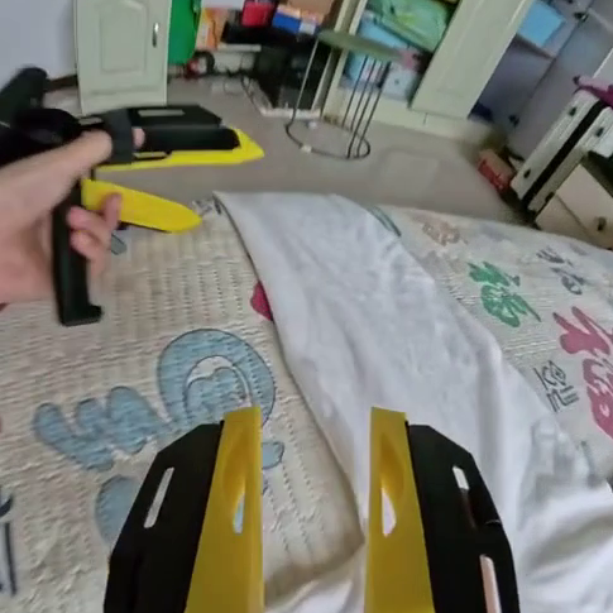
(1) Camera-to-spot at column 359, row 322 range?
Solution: 32.2 centimeters
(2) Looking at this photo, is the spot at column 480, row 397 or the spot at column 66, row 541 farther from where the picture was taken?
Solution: The spot at column 480, row 397
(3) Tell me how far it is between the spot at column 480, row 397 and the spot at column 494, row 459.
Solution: 6.1 centimeters
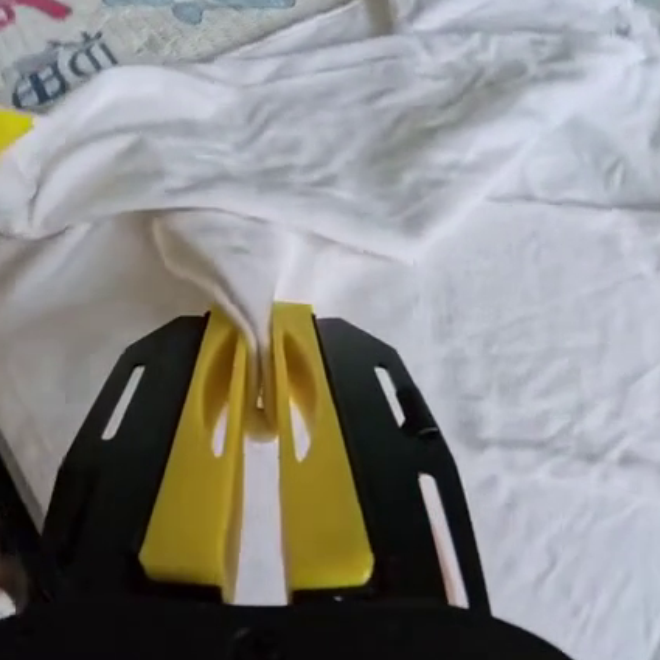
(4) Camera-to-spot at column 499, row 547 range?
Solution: 18.5 centimeters
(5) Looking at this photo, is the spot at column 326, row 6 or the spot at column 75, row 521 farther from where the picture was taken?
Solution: The spot at column 326, row 6
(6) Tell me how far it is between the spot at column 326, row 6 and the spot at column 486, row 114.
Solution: 17.3 centimeters
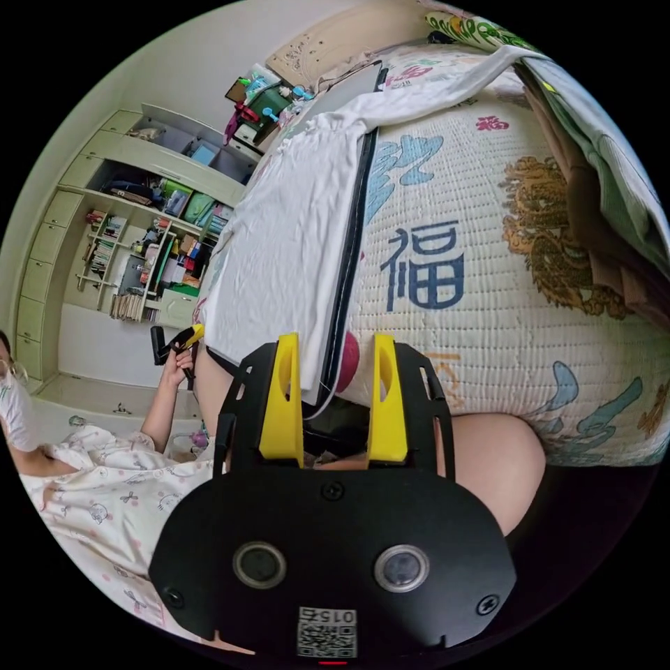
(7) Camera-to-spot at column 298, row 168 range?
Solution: 34.8 centimeters
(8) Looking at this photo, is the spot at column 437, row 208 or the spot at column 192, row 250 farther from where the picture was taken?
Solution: The spot at column 192, row 250
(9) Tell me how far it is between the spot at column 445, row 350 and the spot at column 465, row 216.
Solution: 12.7 centimeters
